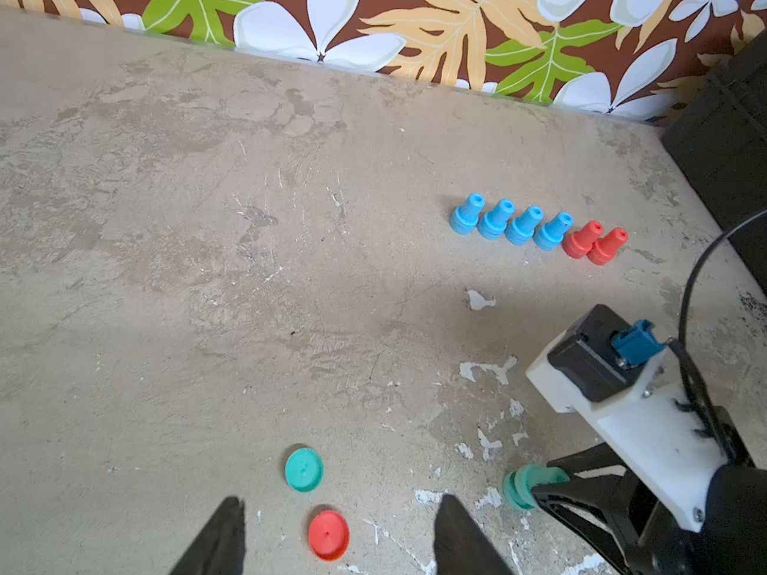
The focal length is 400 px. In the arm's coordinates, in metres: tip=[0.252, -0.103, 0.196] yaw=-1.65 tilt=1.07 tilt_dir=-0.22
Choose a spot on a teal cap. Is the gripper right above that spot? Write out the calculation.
Teal cap: at (303, 468)
Where the gripper would land: (271, 553)
Offset right in the picture ~ 0.017 m
Offset up in the picture ~ 0.047 m
Picture right, in the arm's axes = (cos(yaw), sin(yaw)) = (cos(-1.65), sin(-1.65)) = (-0.079, -0.997)
Picture up, in the arm's axes = (-sin(yaw), cos(yaw)) = (0.997, -0.079)
Move = offset right * picture right + offset up * picture up = 0.017 * (-0.079, -0.997) + 0.047 * (0.997, -0.079) = (0.046, -0.021) m
Goal = tip + move = (0.252, -0.103) + (0.046, -0.021) = (0.298, -0.124) m
Distance to move = sqrt(0.046**2 + (-0.021)**2) = 0.051 m
Lined up (within 0.02 m)? 0.051 >= 0.02, so no
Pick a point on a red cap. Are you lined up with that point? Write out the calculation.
Red cap: at (327, 535)
Where the gripper would land: (271, 553)
Offset right in the picture ~ 0.035 m
Offset up in the picture ~ 0.010 m
Picture right, in the arm's axes = (cos(yaw), sin(yaw)) = (cos(-1.65), sin(-1.65)) = (-0.079, -0.997)
Picture up, in the arm's axes = (-sin(yaw), cos(yaw)) = (0.997, -0.079)
Move = offset right * picture right + offset up * picture up = 0.035 * (-0.079, -0.997) + 0.010 * (0.997, -0.079) = (0.007, -0.036) m
Goal = tip + move = (0.252, -0.103) + (0.007, -0.036) = (0.259, -0.139) m
Distance to move = sqrt(0.007**2 + (-0.036)**2) = 0.037 m
Lined up (within 0.02 m)? 0.037 >= 0.02, so no
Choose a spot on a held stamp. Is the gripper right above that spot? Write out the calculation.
Held stamp: at (521, 488)
Where the gripper would land: (271, 553)
Offset right in the picture ~ 0.172 m
Offset up in the picture ~ 0.037 m
Picture right, in the arm's axes = (cos(yaw), sin(yaw)) = (cos(-1.65), sin(-1.65)) = (-0.079, -0.997)
Picture up, in the arm's axes = (-sin(yaw), cos(yaw)) = (0.997, -0.079)
Move = offset right * picture right + offset up * picture up = 0.172 * (-0.079, -0.997) + 0.037 * (0.997, -0.079) = (0.023, -0.174) m
Goal = tip + move = (0.252, -0.103) + (0.023, -0.174) = (0.275, -0.277) m
Distance to move = sqrt(0.023**2 + (-0.174)**2) = 0.176 m
Lined up (within 0.02 m)? 0.176 >= 0.02, so no
